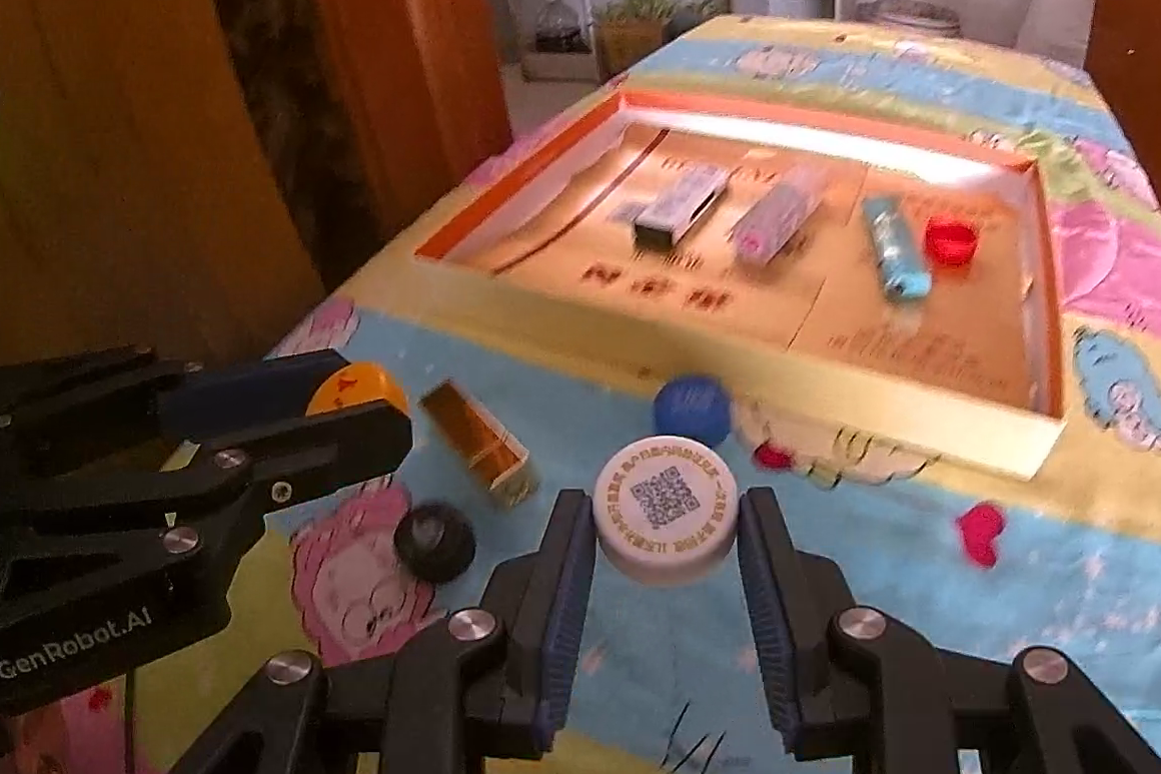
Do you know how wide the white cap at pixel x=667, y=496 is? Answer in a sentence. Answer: My estimate is 2.8 cm.
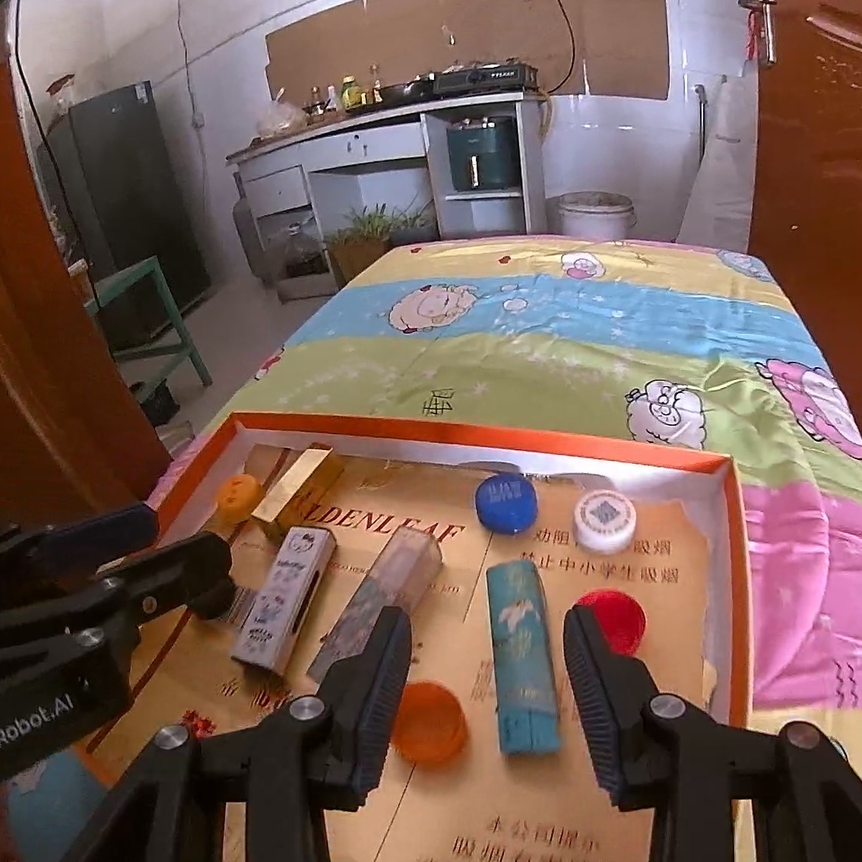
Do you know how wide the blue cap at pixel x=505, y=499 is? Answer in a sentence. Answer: My estimate is 2.9 cm.
